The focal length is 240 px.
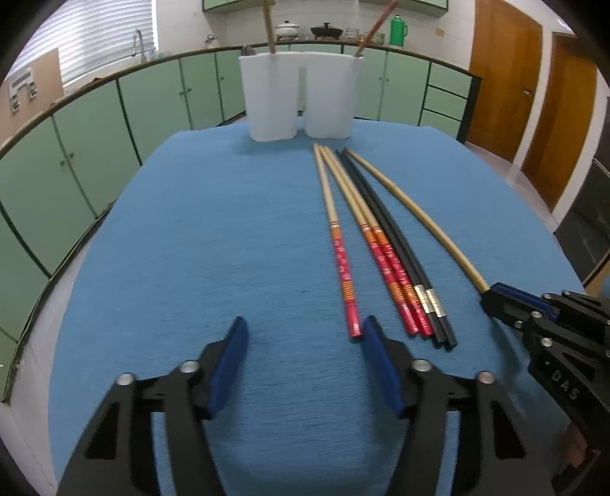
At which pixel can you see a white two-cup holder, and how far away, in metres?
(274,99), 0.229 metres

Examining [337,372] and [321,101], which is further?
[321,101]

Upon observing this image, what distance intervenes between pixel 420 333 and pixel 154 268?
0.186 meters

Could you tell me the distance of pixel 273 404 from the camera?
98 millimetres

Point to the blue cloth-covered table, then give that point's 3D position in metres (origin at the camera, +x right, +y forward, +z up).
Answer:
(190, 247), at (-0.086, 0.161, 0.009)

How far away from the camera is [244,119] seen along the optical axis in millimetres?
1888

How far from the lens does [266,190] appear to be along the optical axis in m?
0.207

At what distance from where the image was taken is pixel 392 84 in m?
1.418

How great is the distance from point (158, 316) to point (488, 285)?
0.784 feet

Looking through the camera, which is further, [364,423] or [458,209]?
[458,209]

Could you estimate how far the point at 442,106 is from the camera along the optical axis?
137.6 cm

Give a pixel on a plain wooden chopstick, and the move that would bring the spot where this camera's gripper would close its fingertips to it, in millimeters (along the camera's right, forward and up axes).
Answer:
(419, 213), offset (101, 54, 75)

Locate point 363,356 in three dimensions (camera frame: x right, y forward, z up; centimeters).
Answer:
(3.1, 11.4, -5.1)

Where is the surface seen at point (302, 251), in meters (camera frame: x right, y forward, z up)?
(-0.002, 0.160, 0.006)

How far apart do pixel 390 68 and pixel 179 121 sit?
5.428 feet

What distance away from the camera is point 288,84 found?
0.705 feet

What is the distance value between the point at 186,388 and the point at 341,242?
0.131 metres

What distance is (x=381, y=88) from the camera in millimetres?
1479

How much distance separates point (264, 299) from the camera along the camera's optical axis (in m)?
0.136

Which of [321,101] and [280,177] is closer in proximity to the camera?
[280,177]
